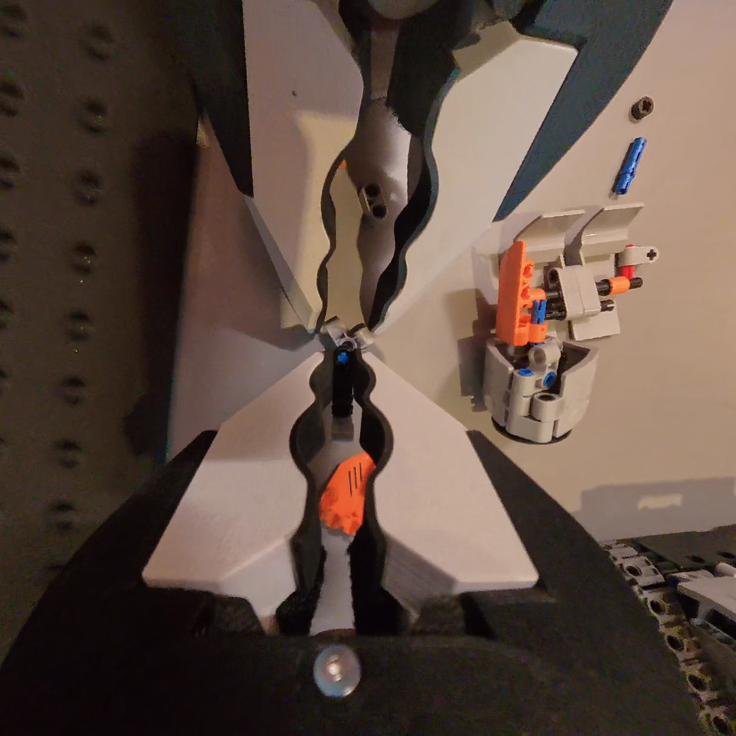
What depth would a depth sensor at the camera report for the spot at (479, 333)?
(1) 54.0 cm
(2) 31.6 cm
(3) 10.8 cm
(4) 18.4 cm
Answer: (4) 18.4 cm
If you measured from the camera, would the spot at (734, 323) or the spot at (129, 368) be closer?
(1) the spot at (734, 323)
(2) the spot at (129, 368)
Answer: (2) the spot at (129, 368)
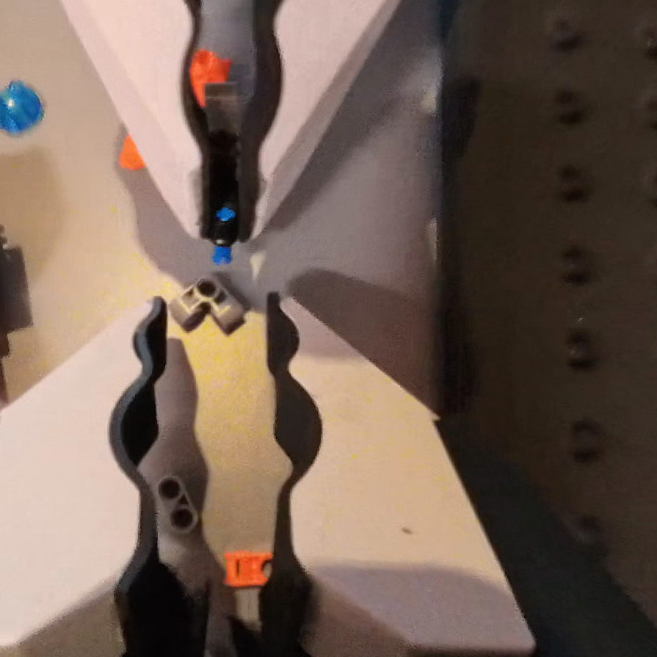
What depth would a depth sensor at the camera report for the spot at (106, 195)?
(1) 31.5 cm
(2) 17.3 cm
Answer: (2) 17.3 cm
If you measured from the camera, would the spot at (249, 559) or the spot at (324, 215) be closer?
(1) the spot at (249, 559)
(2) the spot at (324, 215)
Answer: (1) the spot at (249, 559)
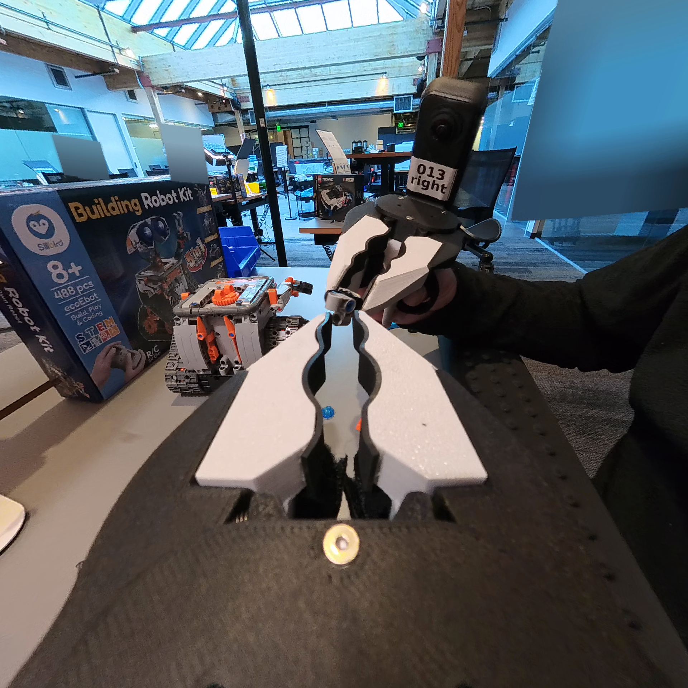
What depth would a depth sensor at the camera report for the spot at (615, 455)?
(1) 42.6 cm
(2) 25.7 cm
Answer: (2) 25.7 cm
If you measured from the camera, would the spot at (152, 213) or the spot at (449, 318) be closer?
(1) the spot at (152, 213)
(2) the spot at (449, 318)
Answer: (2) the spot at (449, 318)
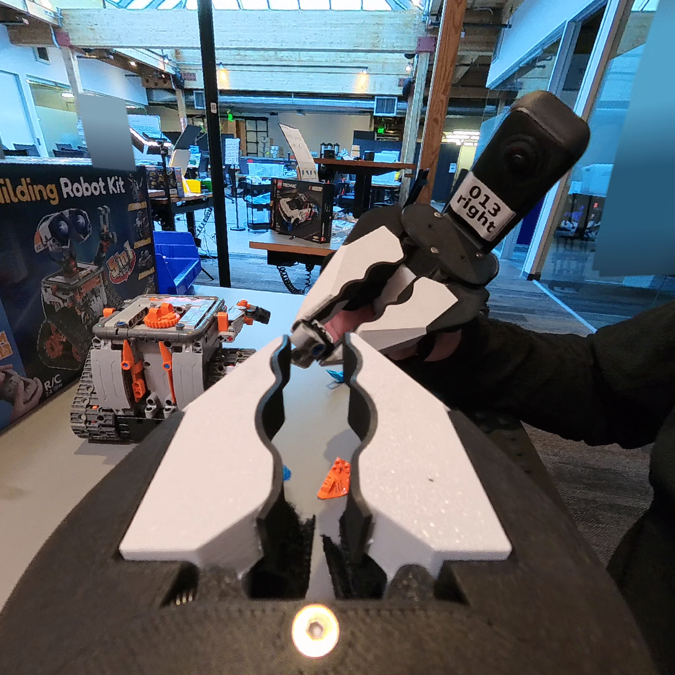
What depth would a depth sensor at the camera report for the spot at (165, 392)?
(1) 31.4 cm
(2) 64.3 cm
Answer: (1) 31.4 cm
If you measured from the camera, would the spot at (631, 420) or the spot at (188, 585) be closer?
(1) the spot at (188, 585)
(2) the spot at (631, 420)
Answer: (1) the spot at (188, 585)
